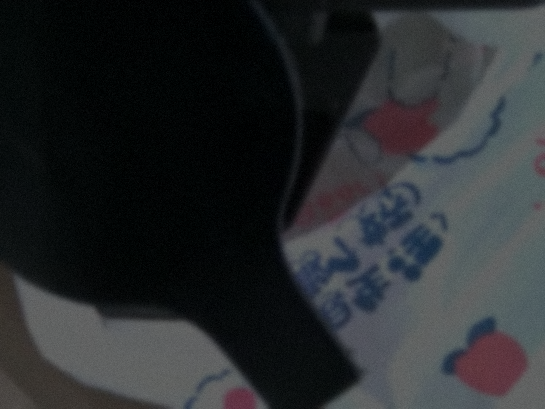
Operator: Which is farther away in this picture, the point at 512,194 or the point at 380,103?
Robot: The point at 380,103.
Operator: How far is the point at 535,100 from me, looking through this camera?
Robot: 190 mm.
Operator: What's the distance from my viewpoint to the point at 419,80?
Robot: 238 mm.
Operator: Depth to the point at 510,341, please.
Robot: 152 mm.
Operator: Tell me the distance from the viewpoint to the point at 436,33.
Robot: 227 mm.
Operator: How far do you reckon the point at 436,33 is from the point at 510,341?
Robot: 172 mm.
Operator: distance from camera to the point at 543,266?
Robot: 157 mm.
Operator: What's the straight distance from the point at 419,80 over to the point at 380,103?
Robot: 27 mm.
